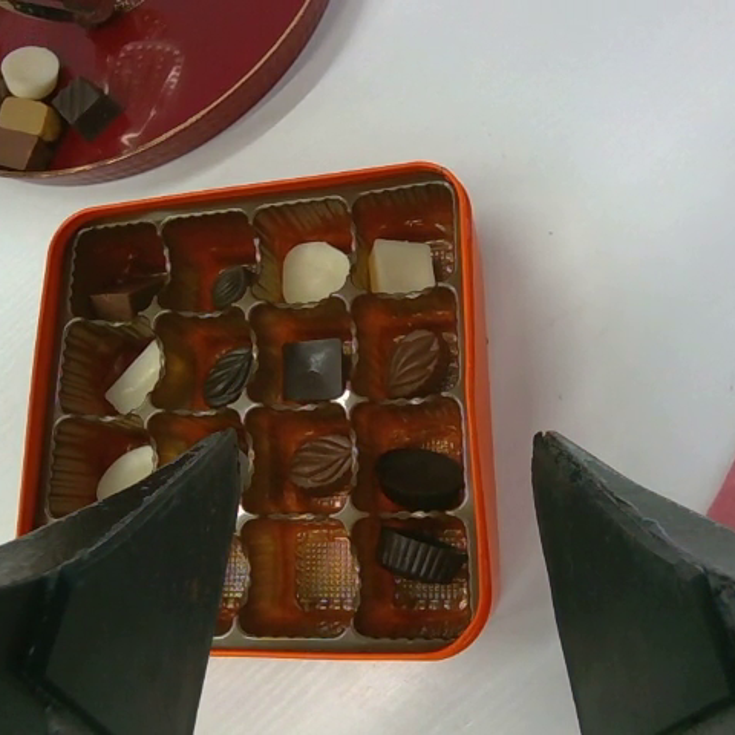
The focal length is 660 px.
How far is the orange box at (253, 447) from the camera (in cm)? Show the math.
Real size ~ 18.5 cm
Endpoints: (243, 186), (262, 656)
Size in pixels = sqrt((262 - 243)**2 + (656 - 186)**2) = 470 px
Depth = focal length * real size / size in pixels = 660 * 18.5 / 470 = 26.0 cm
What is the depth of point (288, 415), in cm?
27.3
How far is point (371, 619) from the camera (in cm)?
25.4
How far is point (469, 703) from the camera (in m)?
0.263
